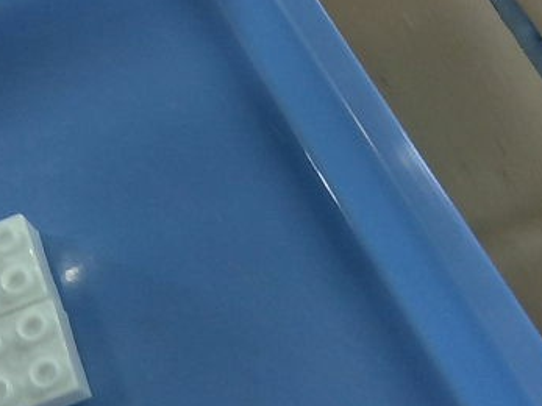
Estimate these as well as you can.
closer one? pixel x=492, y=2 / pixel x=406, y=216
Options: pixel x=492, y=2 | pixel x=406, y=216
pixel x=406, y=216
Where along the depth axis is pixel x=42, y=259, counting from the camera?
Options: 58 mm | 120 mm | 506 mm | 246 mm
246 mm
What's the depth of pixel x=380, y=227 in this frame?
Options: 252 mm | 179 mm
252 mm
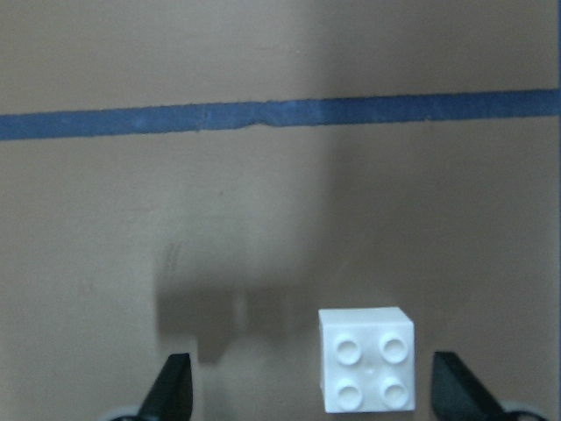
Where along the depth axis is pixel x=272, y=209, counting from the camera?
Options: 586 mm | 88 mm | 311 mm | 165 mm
165 mm
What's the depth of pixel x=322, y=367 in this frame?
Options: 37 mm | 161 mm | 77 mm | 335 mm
161 mm
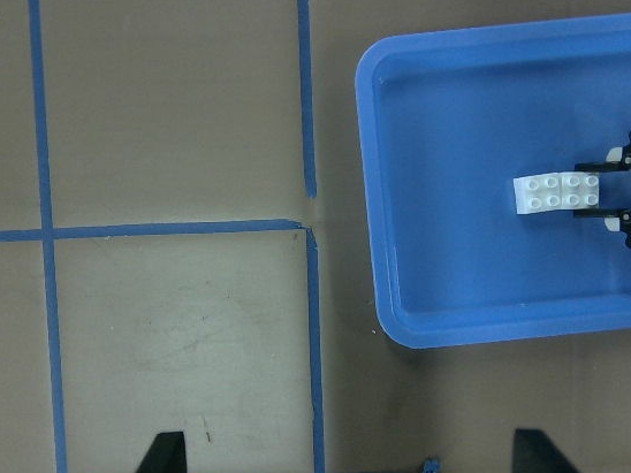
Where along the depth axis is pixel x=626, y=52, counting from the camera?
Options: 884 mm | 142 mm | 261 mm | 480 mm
480 mm
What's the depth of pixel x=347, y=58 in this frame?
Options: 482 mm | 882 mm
482 mm
